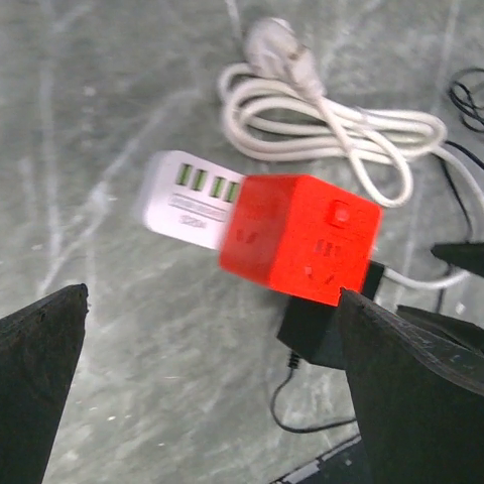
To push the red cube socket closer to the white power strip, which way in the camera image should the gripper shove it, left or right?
left

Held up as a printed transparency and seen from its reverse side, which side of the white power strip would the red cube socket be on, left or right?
left

